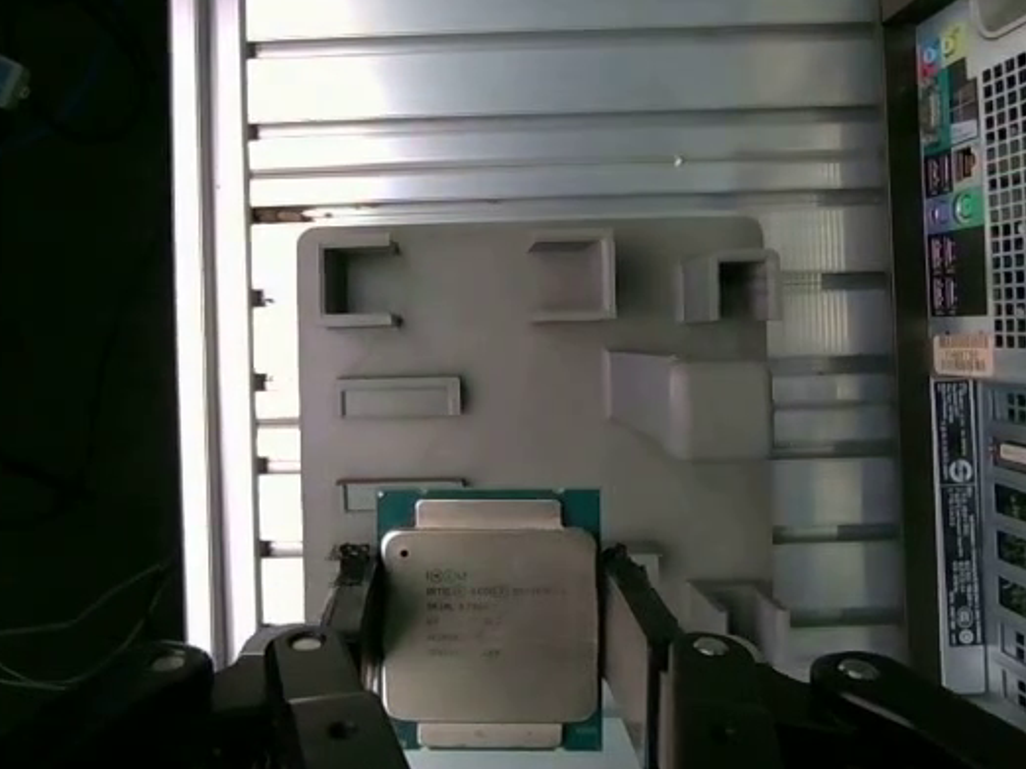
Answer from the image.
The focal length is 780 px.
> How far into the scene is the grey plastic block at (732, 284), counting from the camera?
35 cm
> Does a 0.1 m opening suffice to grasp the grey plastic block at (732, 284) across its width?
yes
